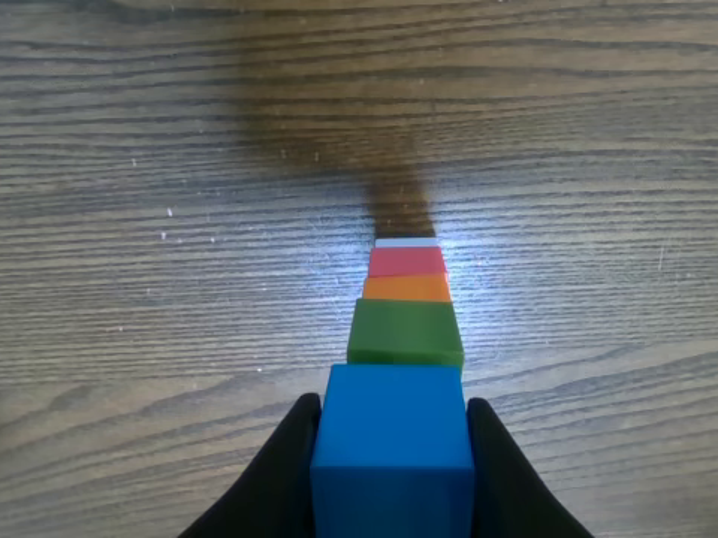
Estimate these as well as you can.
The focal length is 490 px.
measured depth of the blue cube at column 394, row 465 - 7.3 cm
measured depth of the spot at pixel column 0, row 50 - 19.1 cm
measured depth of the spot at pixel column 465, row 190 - 19.6 cm
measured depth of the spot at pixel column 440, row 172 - 19.5 cm
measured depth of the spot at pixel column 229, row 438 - 24.6 cm
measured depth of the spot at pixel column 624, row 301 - 20.9 cm
